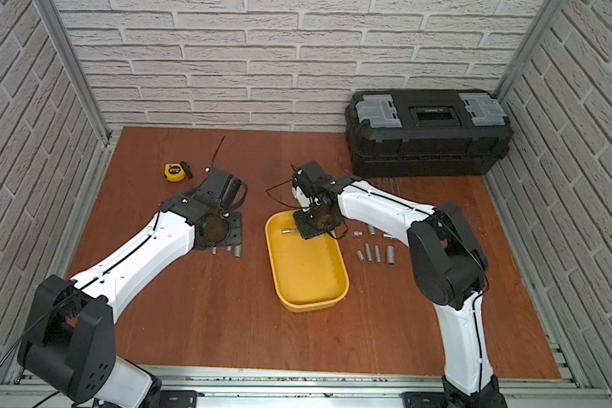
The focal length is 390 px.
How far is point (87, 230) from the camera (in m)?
1.025
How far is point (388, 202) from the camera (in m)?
0.647
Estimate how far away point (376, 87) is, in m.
1.140
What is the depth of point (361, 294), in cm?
91.4
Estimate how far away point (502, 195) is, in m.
1.145
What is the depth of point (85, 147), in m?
1.177
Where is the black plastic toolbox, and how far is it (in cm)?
(389, 132), 100.7 cm
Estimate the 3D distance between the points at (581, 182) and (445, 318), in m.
0.515
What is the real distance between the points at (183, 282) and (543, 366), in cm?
80.3
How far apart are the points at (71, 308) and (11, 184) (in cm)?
48.2
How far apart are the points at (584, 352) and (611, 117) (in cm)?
50.6
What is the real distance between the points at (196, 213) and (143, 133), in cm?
72.3
